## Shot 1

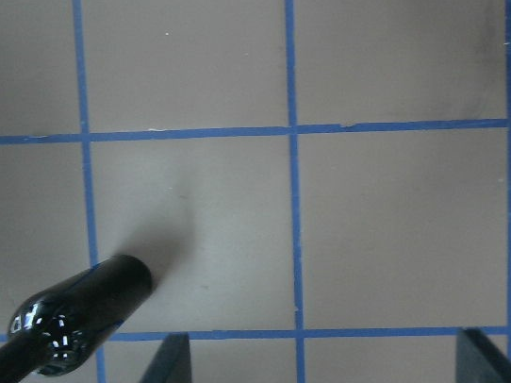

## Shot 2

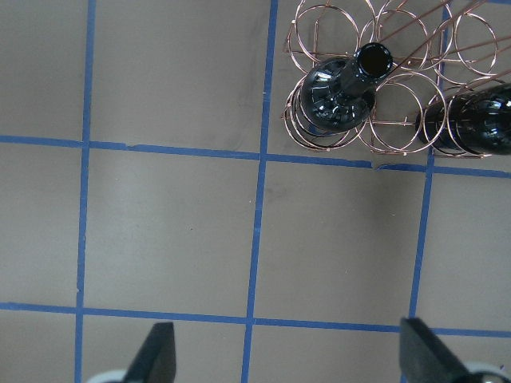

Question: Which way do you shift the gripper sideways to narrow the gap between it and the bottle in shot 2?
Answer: right

